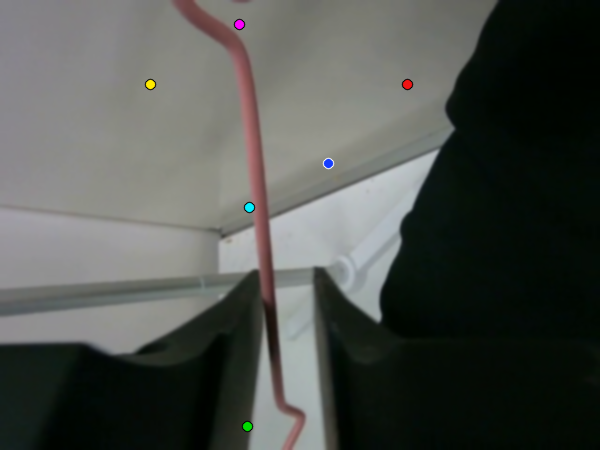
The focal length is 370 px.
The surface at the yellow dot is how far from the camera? 36.4 cm
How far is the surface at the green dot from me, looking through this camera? 10.7 cm
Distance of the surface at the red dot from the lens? 37.3 cm
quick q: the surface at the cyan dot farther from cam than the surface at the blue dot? Yes
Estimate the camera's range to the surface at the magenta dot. 28.9 cm
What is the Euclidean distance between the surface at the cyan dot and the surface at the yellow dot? 45.0 cm
